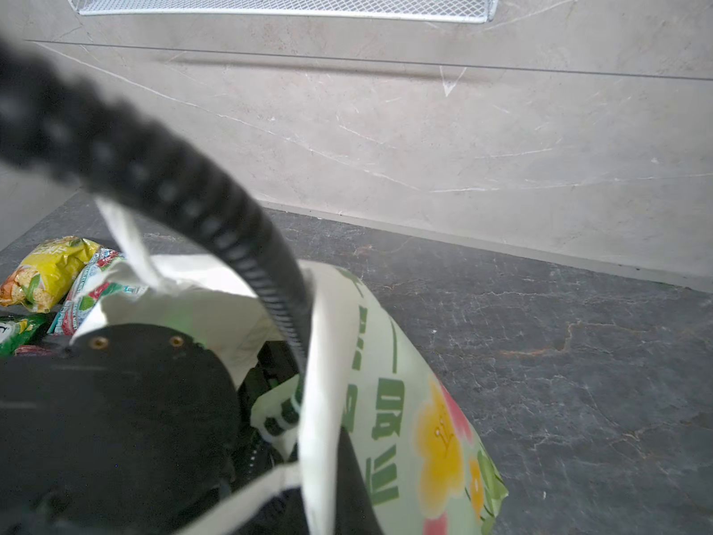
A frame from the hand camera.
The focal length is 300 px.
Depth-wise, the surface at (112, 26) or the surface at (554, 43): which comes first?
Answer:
surface at (554, 43)
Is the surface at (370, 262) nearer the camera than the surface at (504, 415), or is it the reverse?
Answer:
surface at (504, 415)
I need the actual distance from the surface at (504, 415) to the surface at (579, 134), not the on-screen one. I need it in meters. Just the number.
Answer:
0.31
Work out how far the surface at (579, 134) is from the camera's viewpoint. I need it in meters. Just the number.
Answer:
0.37
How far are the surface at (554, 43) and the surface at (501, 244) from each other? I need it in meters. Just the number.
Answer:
0.24
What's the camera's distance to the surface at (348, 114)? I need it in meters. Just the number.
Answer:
0.42
